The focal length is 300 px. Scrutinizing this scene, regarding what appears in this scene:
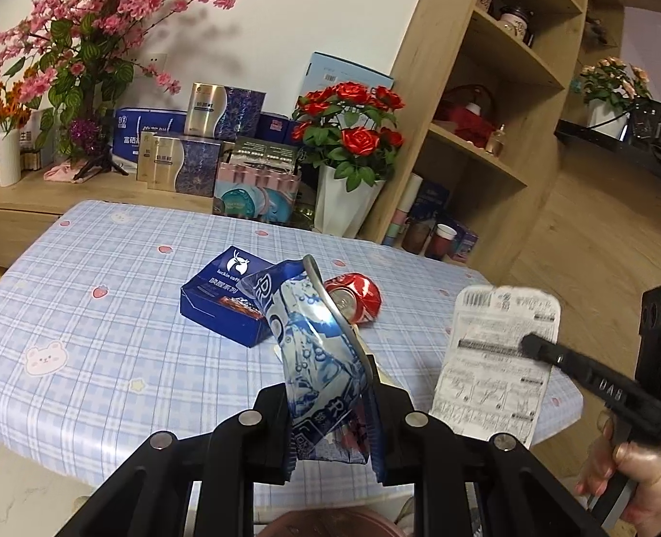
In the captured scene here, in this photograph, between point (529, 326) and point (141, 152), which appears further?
point (141, 152)

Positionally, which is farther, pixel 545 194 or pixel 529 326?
pixel 545 194

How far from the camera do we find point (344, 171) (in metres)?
0.628

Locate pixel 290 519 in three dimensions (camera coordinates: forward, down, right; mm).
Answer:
(299, 345, -56)

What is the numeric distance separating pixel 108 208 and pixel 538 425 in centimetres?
98.7

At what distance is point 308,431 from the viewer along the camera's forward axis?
80 mm

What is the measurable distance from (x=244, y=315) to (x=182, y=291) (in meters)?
0.091

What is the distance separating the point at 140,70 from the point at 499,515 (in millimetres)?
1135

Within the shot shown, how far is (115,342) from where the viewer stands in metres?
0.284

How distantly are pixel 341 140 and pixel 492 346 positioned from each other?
0.525 meters

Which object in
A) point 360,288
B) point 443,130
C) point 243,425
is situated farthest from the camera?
point 443,130

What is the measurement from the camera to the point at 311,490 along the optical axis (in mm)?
231

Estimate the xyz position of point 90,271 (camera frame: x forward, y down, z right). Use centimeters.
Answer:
(36.2, -0.2, -38.4)

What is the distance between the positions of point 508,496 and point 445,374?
0.234 metres

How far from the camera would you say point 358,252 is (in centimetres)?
71.2

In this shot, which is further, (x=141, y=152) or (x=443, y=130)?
(x=141, y=152)

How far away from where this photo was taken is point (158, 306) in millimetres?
362

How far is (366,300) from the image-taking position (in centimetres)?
48.0

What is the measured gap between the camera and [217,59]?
74.7 cm

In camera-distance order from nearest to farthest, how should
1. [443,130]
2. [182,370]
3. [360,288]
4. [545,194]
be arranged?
[182,370] → [360,288] → [443,130] → [545,194]

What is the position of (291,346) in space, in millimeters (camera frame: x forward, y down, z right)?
(87, 24, -12)

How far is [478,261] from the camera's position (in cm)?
94.8

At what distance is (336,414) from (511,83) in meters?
1.239
